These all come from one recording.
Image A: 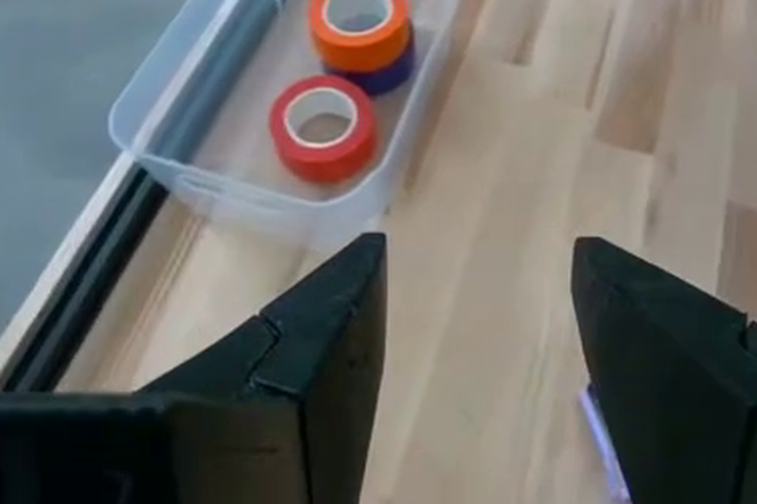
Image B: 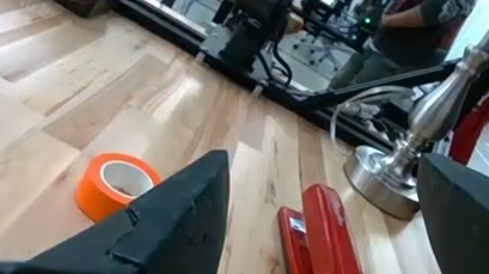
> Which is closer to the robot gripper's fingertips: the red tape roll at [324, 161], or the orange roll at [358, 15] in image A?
The red tape roll
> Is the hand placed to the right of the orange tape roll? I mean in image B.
Yes
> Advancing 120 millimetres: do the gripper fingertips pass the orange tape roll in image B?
No
